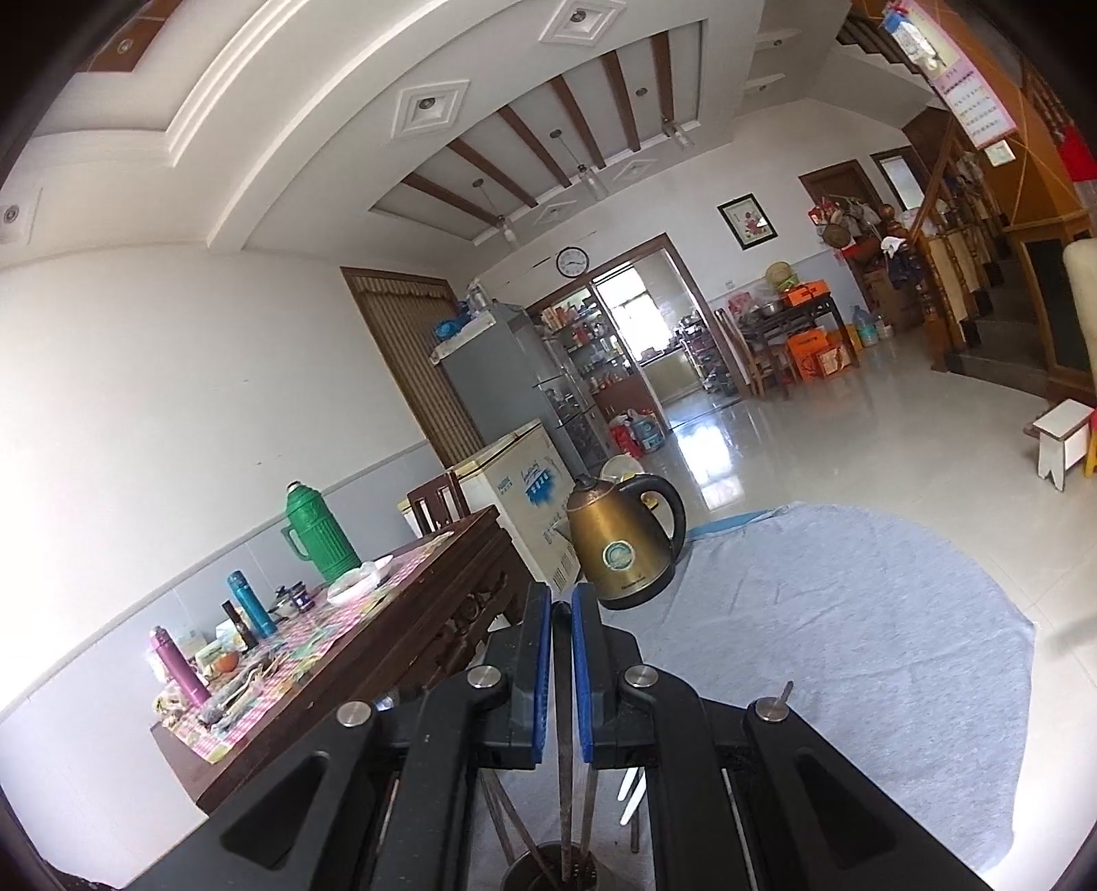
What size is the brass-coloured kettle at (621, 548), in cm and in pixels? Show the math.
True size ≈ 21.6 cm
Endpoints: (620, 483), (623, 608)
Size in the image = √((623 - 620)² + (608 - 483)²) = 125 px
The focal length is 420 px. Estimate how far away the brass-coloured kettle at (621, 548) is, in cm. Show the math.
Depth = focal length × true size / size in the image = 420 × 21.6 / 125 = 72.6 cm
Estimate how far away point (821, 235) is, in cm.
331.9
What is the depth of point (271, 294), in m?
1.834
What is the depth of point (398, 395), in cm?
261.3
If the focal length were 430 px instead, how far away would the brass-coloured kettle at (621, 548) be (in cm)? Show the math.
Depth = focal length × true size / size in the image = 430 × 21.6 / 125 = 74.3 cm
